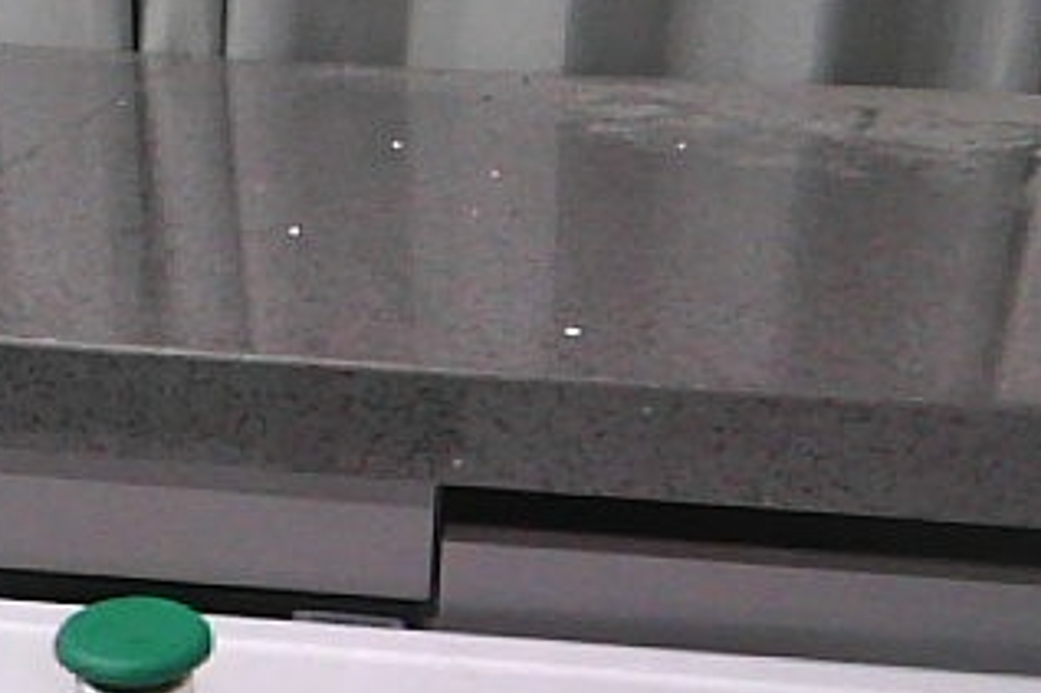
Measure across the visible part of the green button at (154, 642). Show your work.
True size ~ 3.7 cm
Endpoints: (57, 642), (211, 642)
Size in pixels = 211 - 57 = 154 px
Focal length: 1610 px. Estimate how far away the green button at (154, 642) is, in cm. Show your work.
Distance from the camera = focal length * true size / size in pixels = 1610 * 3.7 / 154 = 38.7 cm
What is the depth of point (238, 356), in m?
0.519
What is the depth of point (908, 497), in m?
0.509
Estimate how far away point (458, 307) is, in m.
0.574
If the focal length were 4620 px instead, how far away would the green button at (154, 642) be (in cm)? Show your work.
Distance from the camera = focal length * true size / size in pixels = 4620 * 3.7 / 154 = 111.0 cm
